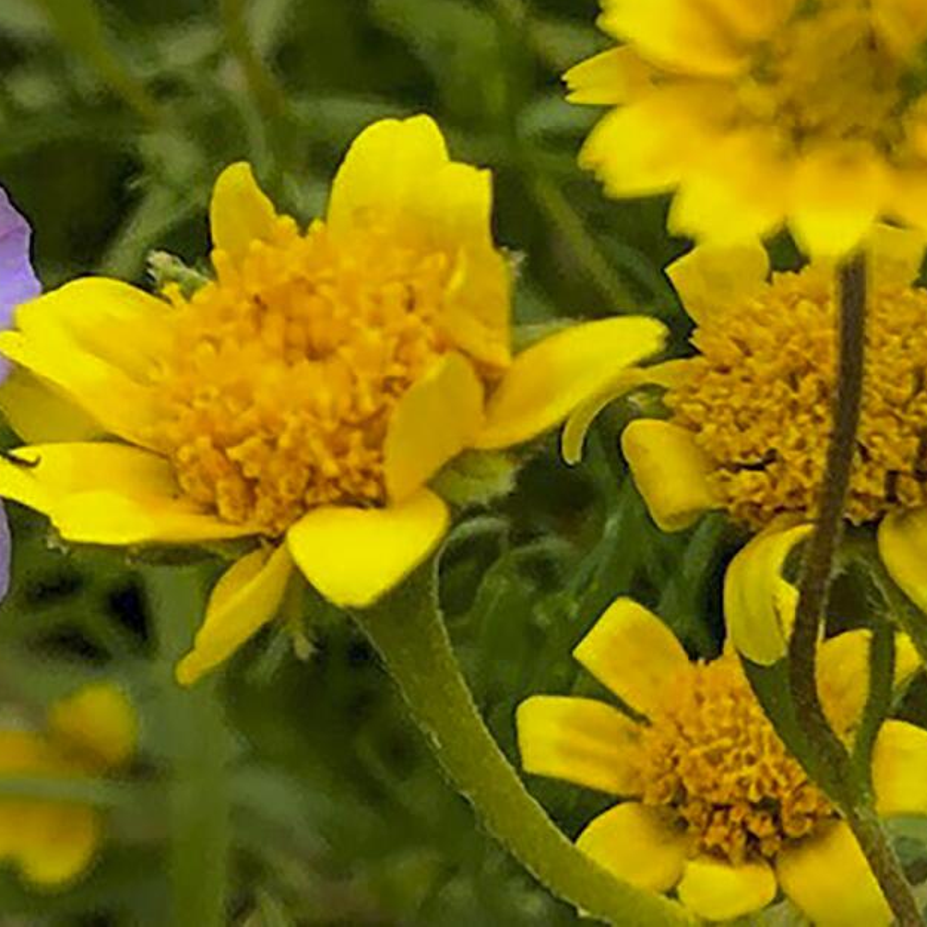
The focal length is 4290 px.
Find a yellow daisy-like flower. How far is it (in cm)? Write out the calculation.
Location: (295, 383)
Opposite edges: (6, 494), (642, 319)
Span in pixels = √((642 − 6)² + (494 − 319)²) = 660 px
Physical span ≈ 1.8 cm
Depth = focal length × physical span / span in pixels = 4290 × 1.8 / 660 = 11.7 cm
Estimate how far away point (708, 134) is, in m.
0.10
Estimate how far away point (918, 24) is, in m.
0.10
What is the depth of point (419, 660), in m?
0.11
